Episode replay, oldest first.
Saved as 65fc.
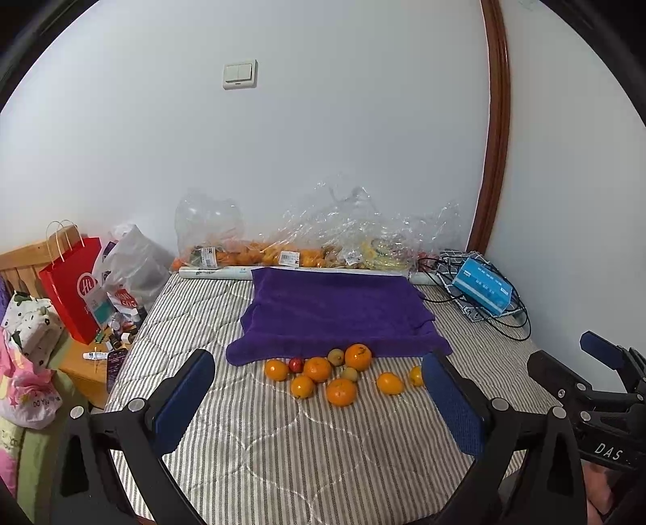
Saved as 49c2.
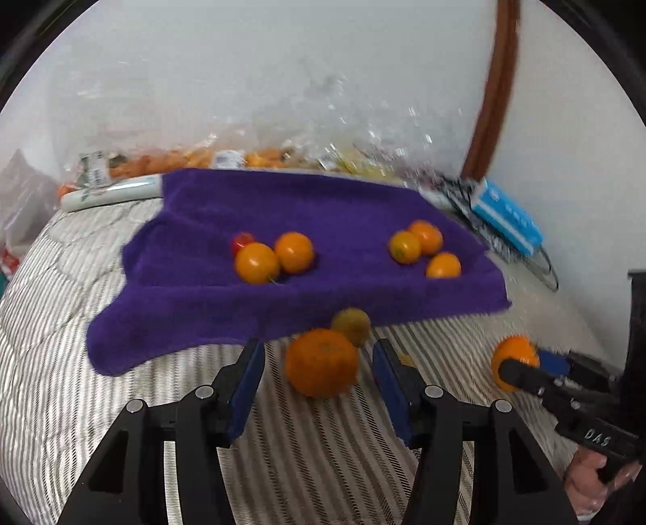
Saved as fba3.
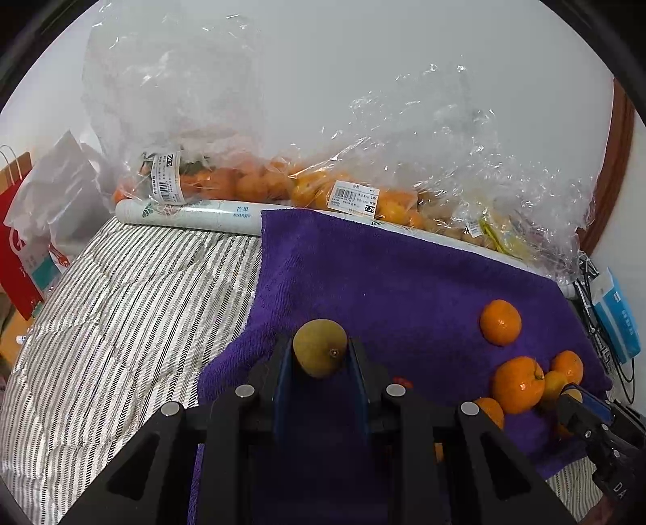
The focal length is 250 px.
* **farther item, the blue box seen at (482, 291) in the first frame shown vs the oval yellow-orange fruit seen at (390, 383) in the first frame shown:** the blue box
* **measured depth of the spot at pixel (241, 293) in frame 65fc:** 54.0 cm
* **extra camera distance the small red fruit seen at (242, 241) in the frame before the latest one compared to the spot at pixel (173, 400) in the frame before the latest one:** 8.1 cm
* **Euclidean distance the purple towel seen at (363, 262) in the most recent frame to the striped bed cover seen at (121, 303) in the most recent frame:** 21.0 cm
